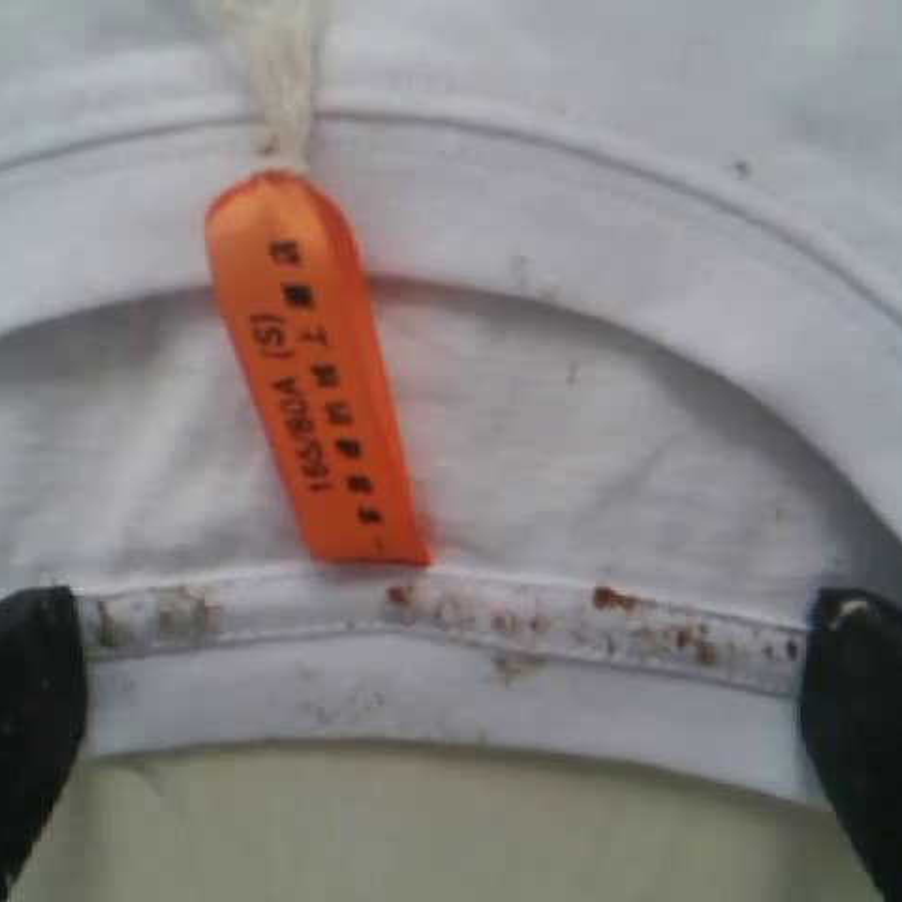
| the small orange tag at [288, 280] breadth | 13 mm |
| distance camera to the small orange tag at [288, 280] | 86 mm |
